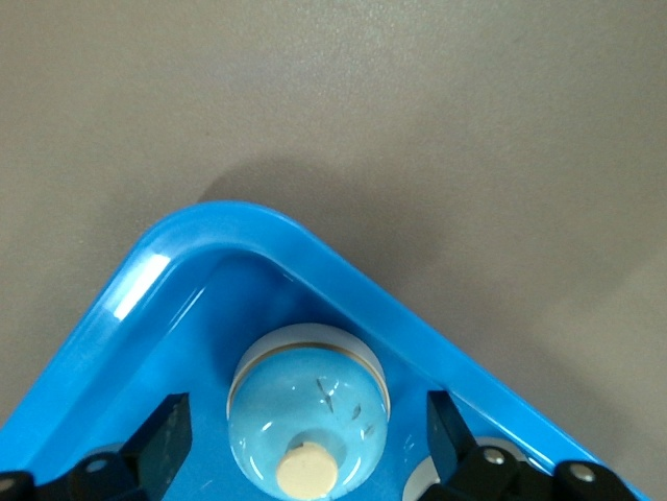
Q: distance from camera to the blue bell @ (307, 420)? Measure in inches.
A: 4.8 inches
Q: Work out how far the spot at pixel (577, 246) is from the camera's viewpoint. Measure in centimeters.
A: 15.6 centimeters
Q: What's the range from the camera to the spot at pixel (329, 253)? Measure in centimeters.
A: 11.9 centimeters
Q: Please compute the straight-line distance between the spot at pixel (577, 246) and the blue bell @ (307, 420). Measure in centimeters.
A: 12.1 centimeters
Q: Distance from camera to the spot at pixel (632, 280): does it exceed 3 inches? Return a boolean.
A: true
